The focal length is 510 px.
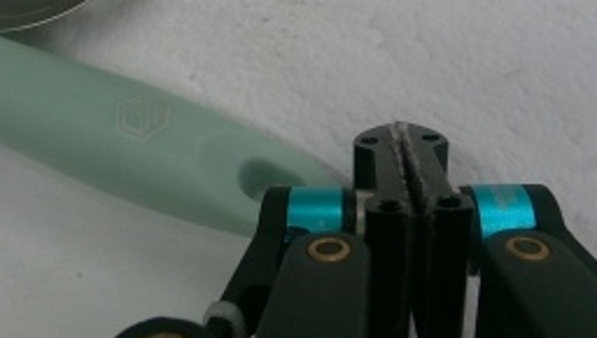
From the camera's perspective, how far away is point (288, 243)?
0.264ft

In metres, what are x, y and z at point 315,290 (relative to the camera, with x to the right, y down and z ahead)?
(0.002, 0.015, 0.062)

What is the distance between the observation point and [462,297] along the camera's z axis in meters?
0.075

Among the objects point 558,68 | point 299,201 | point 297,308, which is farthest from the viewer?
point 558,68

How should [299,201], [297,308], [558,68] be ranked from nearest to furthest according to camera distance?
1. [297,308]
2. [299,201]
3. [558,68]

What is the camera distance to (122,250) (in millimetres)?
122

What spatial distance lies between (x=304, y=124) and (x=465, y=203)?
5.5cm

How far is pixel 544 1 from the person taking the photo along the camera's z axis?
115 millimetres

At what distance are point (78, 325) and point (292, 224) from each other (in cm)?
6.7

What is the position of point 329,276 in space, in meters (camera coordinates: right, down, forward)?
(0.004, 0.013, 0.064)

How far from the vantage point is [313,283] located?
0.063 meters

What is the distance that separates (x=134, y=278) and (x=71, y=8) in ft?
0.220

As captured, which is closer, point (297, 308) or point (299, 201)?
point (297, 308)

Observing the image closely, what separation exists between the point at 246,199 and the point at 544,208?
0.052m

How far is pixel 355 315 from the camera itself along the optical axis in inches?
2.25

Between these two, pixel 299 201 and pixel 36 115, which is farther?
pixel 36 115

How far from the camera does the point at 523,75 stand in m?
0.112

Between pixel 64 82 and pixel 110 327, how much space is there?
0.058 meters

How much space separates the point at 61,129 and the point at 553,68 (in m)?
0.115

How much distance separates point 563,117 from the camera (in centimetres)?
10.8

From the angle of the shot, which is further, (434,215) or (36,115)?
(36,115)

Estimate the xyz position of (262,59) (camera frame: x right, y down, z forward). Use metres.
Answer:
(-0.009, -0.027, 0.127)

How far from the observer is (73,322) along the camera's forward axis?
12.0 cm
